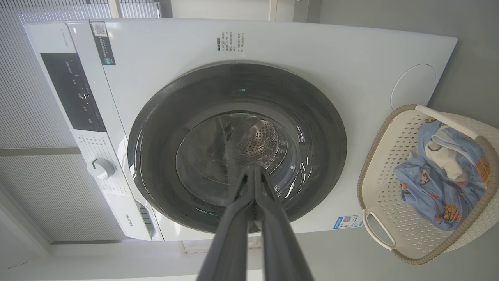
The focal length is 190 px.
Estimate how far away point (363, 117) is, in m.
0.444
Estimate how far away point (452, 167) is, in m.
0.332
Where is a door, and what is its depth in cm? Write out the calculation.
Location: (155, 129)
Opposite edges: (132, 161), (344, 128)
Span in pixels = √((344 − 132)² + (161 − 128)²) = 215 px
Real span ≈ 44.7 cm
Depth = focal length × real span / span in pixels = 190 × 44.7 / 215 = 39.5 cm
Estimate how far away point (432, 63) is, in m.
0.393
